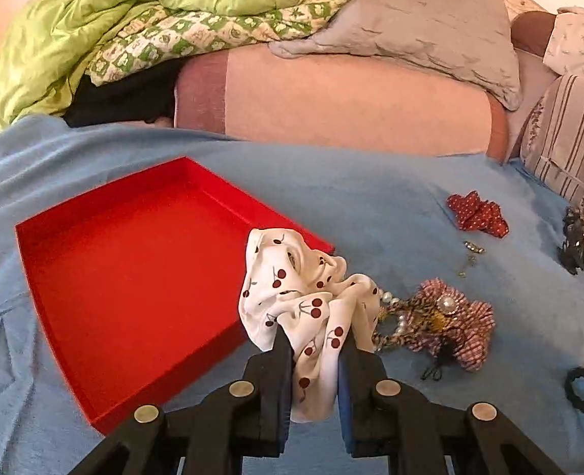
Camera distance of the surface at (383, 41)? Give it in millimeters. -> 520 millimeters.
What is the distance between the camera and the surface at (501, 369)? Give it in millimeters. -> 216 millimeters.
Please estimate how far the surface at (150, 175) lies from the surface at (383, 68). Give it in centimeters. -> 50.5 centimeters.
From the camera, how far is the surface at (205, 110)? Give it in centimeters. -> 54.1 centimeters.
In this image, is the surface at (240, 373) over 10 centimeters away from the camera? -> Yes.
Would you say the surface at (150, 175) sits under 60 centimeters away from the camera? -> Yes.
